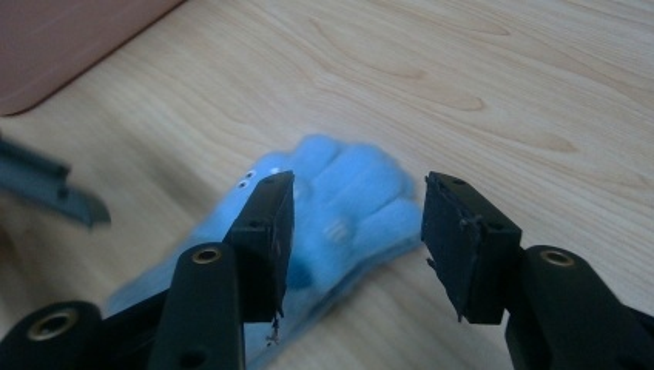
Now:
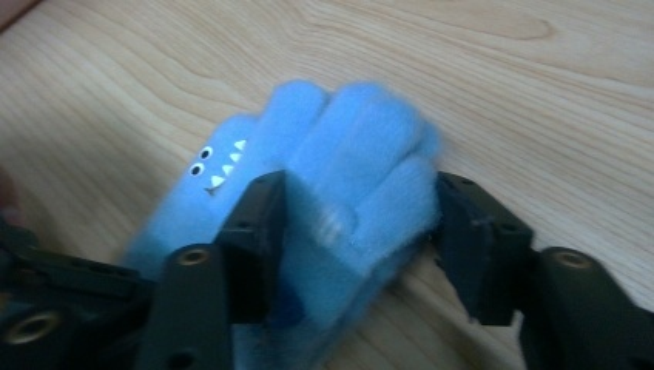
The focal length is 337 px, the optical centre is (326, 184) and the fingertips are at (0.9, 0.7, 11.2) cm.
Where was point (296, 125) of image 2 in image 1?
[316, 162]
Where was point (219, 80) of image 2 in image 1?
[250, 126]
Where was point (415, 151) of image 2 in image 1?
[401, 194]
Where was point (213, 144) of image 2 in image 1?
[257, 168]
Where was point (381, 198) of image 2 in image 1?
[375, 220]
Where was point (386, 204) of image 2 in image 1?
[378, 224]
